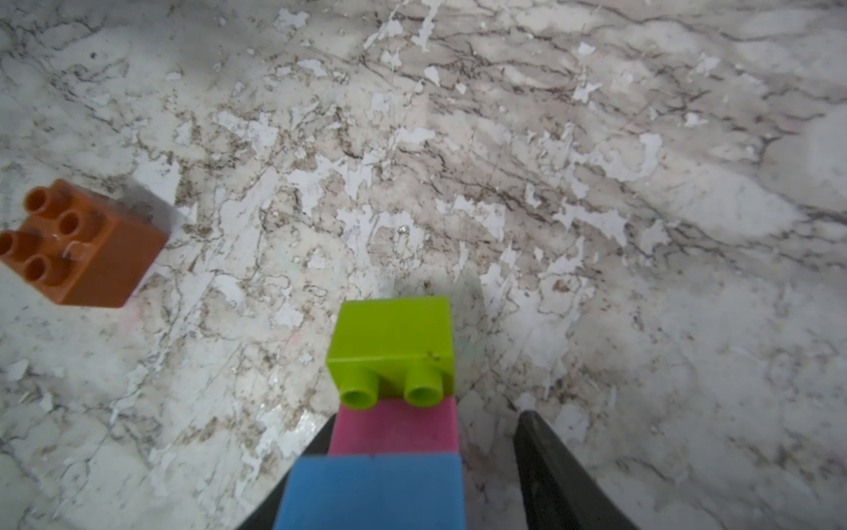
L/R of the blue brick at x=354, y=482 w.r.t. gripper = left
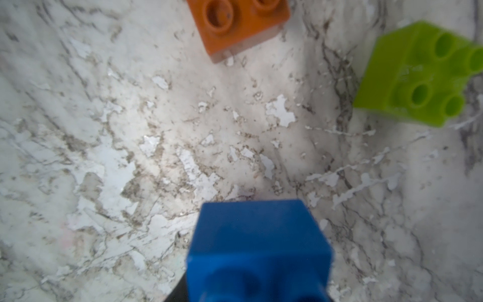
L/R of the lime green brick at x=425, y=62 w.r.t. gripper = right
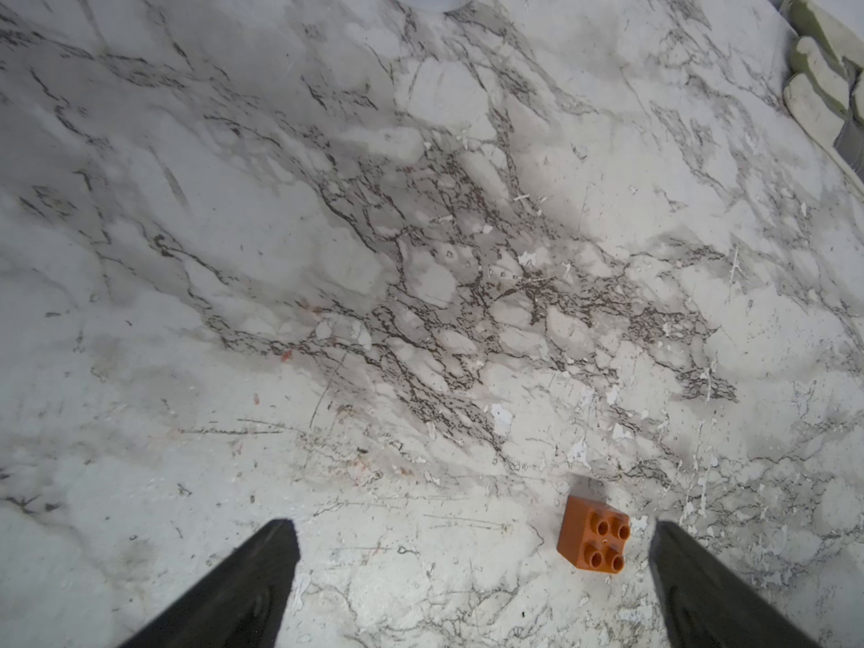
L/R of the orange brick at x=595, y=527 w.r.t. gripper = right
